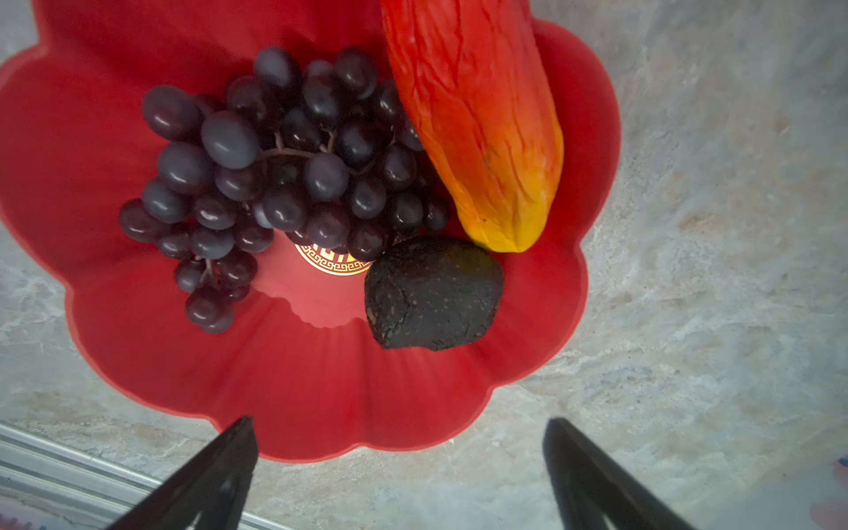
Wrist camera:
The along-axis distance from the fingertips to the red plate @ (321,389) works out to 8 cm.
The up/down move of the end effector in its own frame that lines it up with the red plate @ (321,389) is 7 cm down.
